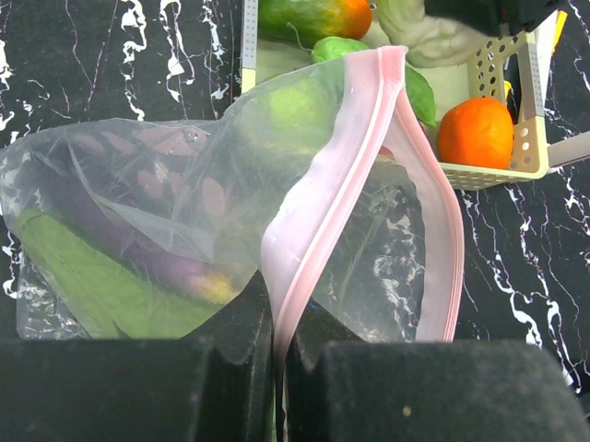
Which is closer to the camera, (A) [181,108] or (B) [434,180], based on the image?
(B) [434,180]

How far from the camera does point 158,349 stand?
0.108 feet

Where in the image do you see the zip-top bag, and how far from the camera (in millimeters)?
(159, 203), 315 millimeters

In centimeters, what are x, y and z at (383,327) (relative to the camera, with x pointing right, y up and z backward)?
(8.7, -10.5, -39.4)

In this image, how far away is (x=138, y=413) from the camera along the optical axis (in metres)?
0.03

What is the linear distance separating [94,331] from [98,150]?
5.96 inches

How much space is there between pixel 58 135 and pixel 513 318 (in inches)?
19.30

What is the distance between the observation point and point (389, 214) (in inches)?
16.51

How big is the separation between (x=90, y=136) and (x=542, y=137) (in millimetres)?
417

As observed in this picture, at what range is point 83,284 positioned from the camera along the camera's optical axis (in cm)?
31.4

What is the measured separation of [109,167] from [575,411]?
1.156 feet

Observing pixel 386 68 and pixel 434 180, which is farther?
pixel 434 180

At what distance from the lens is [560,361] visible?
44.9 centimetres

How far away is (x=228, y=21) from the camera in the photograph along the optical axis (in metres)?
0.41

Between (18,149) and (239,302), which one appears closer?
(239,302)

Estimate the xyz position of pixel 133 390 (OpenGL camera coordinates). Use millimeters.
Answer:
(-13, -13, -31)

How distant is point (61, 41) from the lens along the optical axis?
353 millimetres

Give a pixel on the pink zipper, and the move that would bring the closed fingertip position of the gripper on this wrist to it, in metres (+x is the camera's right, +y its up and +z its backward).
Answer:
(334, 184), offset (0.016, 0.028, 0.054)

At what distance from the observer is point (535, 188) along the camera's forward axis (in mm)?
484
